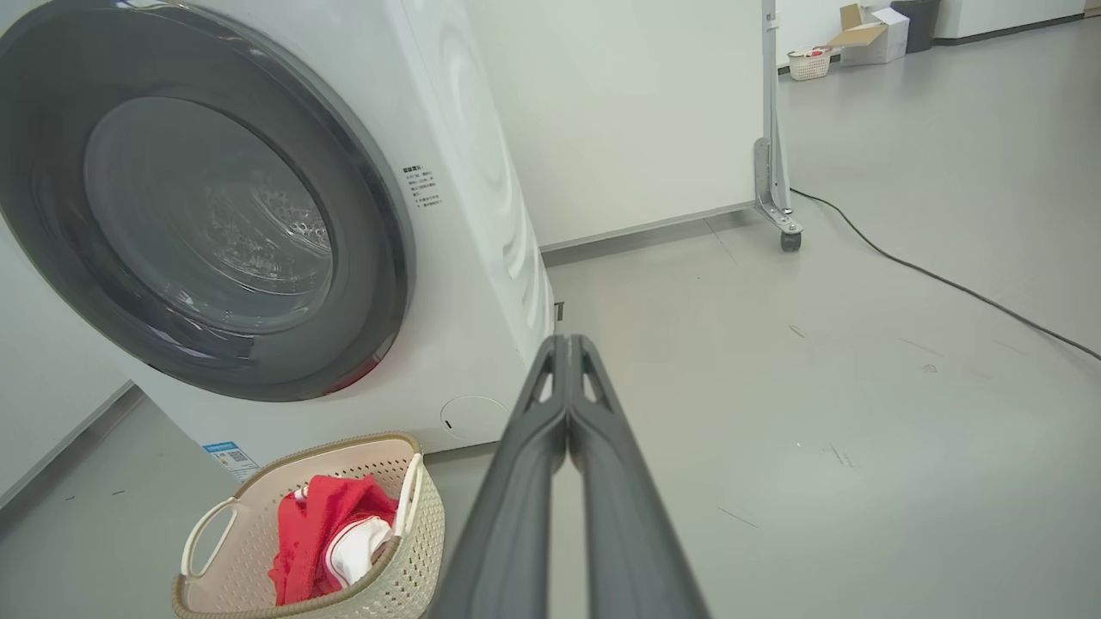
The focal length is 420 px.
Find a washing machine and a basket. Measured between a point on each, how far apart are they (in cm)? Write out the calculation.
Washing machine: pixel (261, 199), depth: about 49.5 cm
Basket: pixel (224, 591), depth: about 49.8 cm
Gap across the image: about 47.8 cm
Depth gap = 49.8 - 49.5 = 0.3 cm
Total distance = sqrt(gap across the image^2 + depth gap^2) = sqrt(47.8^2 + 0.3^2) = 47.8 cm
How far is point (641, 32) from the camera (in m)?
0.894
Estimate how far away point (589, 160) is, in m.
1.051
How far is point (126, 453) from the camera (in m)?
1.029
